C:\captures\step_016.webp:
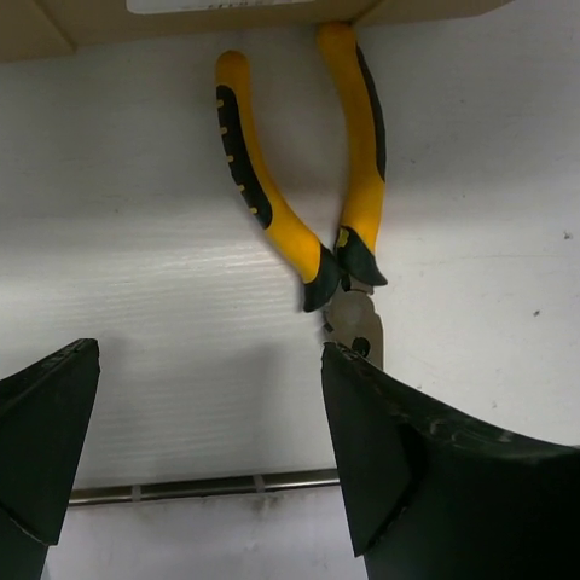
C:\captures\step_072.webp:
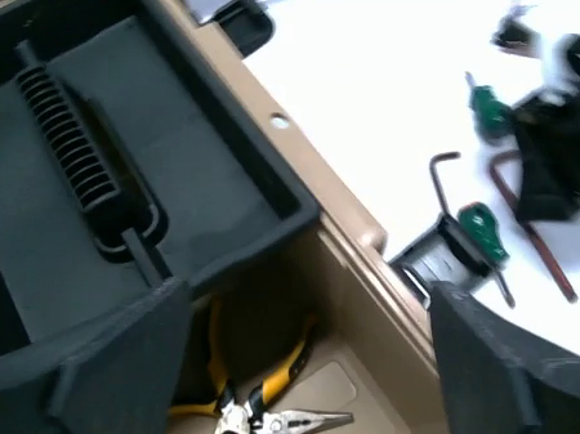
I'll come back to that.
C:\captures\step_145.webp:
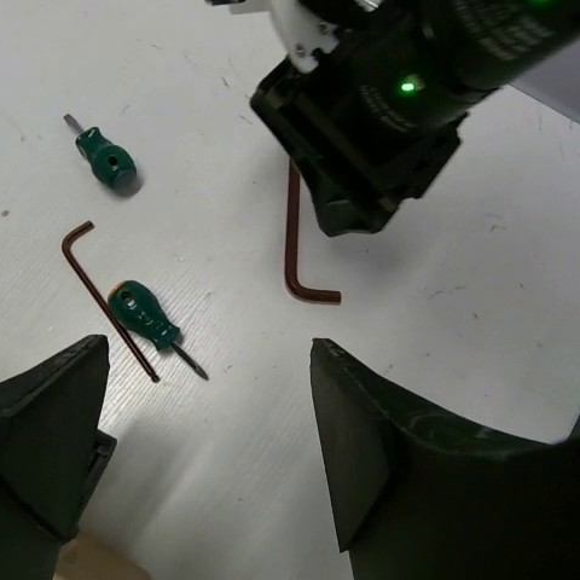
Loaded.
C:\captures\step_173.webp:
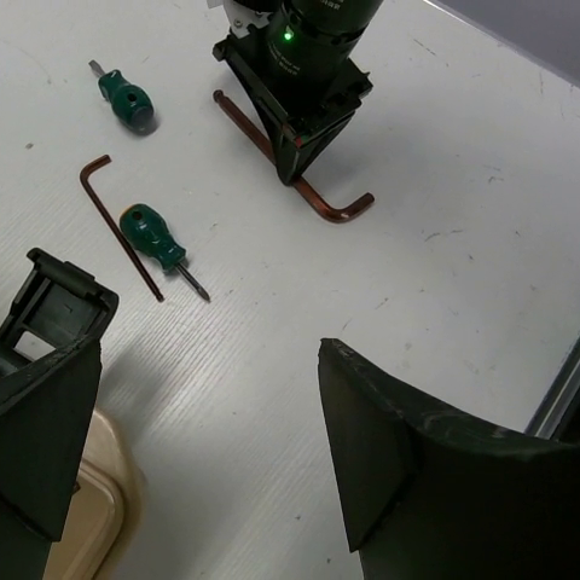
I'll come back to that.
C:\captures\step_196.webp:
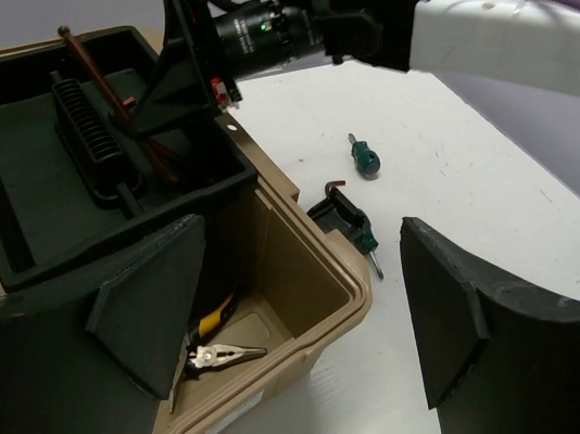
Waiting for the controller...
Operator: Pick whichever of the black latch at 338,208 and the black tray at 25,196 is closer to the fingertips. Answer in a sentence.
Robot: Closer one's the black latch.
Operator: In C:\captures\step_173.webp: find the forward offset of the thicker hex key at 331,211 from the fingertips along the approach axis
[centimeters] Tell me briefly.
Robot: 24 centimeters.
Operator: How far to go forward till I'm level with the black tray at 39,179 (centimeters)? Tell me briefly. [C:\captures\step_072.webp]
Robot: 17 centimeters.
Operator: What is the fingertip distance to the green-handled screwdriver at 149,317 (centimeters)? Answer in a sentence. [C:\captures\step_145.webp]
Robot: Distance is 21 centimeters.
